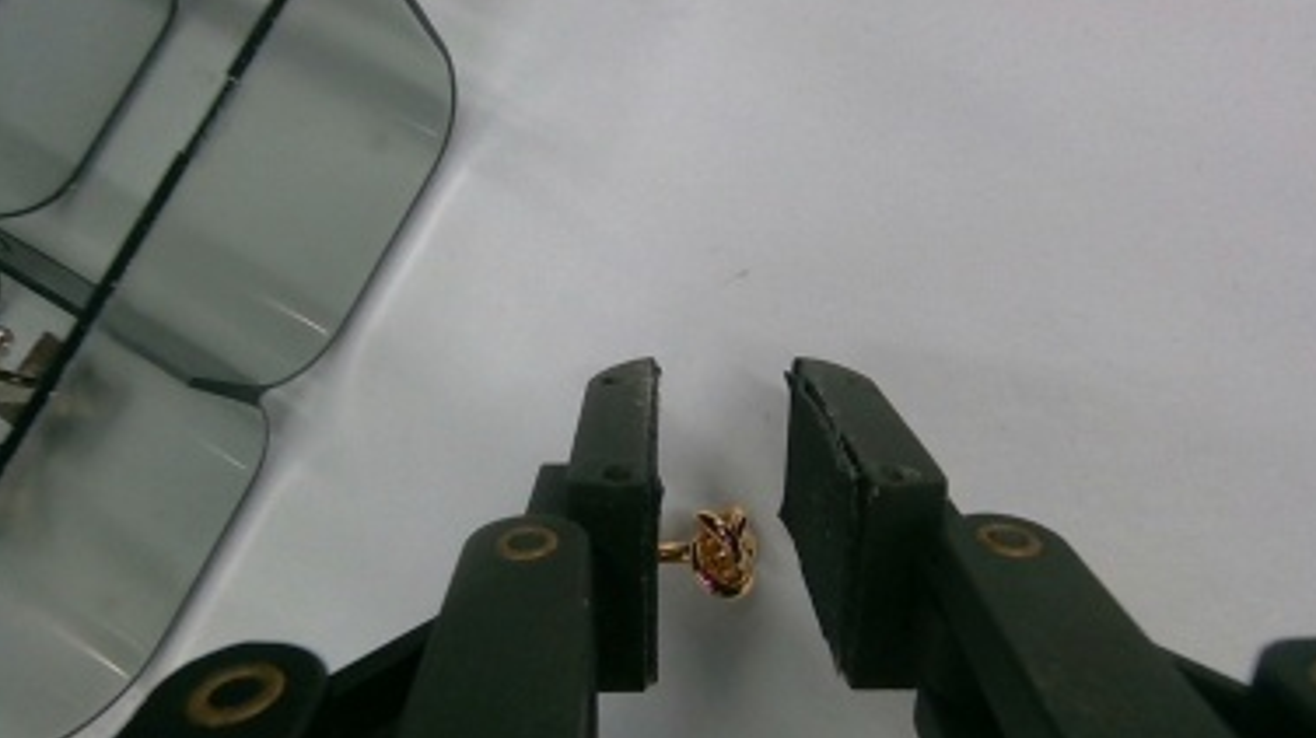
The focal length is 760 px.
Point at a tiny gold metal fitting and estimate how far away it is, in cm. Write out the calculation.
Location: (722, 550)
Edge pixels: (708, 512), (708, 589)
Span in the image = 589 − 512 = 77 px
True span ≈ 1.2 cm
Depth = focal length × true span ÷ span in the image = 760 × 1.2 ÷ 77 = 11.8 cm
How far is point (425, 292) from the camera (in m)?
0.128
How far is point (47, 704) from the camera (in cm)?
12.5
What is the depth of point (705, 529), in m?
0.113
